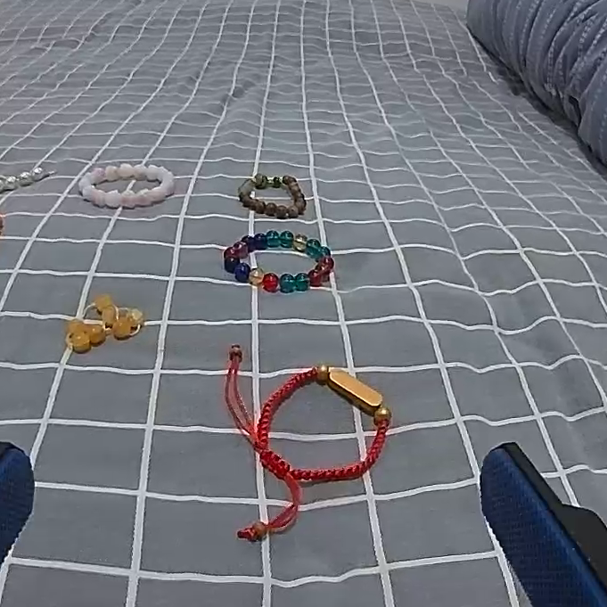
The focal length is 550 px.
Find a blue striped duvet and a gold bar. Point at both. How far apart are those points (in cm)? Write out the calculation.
Blue striped duvet: pixel (606, 45), depth ≈ 52.6 cm
Gold bar: pixel (339, 379), depth ≈ 26.7 cm
Difference in the image plane ≈ 52.0 cm
Depth difference = 52.6 − 26.7 = 25.9 cm
Straight-line distance = √(difference in the image plane² + depth difference²) = √(52.0² + 25.9²) = 58.1 cm
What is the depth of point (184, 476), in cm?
22.1
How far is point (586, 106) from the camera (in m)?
0.587
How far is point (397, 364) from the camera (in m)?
0.284
